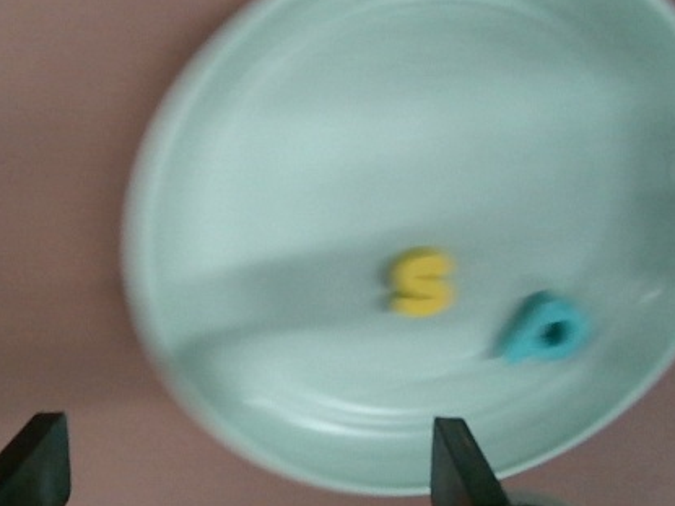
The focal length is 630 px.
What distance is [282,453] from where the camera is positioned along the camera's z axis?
243 mm

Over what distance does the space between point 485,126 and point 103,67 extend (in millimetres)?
126

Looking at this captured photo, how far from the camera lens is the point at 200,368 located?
0.737ft

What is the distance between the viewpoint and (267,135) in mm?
200

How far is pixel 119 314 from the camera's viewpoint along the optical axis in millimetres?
230

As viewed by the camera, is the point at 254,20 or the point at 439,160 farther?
the point at 439,160

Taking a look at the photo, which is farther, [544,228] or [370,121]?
[544,228]

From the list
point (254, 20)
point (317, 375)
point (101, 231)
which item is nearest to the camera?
point (254, 20)

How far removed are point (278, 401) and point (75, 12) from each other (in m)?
0.155

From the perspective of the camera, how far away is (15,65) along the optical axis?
18.7cm

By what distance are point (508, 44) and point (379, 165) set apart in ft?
0.184

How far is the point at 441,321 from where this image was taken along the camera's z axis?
244 mm

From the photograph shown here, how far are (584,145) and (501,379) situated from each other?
0.097 meters

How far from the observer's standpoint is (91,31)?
186 millimetres

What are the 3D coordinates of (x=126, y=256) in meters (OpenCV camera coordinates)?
(-0.075, 0.001, 0.220)

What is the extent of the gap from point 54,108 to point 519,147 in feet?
0.510

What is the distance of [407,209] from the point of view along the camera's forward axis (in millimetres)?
221

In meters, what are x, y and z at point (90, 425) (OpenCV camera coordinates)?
(-0.098, 0.068, 0.249)

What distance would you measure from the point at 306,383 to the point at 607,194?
13.0 centimetres

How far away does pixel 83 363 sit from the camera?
0.777ft

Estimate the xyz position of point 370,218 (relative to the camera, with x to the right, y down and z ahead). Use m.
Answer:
(0.011, -0.012, 0.221)

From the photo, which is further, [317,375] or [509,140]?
[317,375]

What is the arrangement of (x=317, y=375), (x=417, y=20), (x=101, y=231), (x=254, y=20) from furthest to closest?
(x=317, y=375), (x=101, y=231), (x=417, y=20), (x=254, y=20)
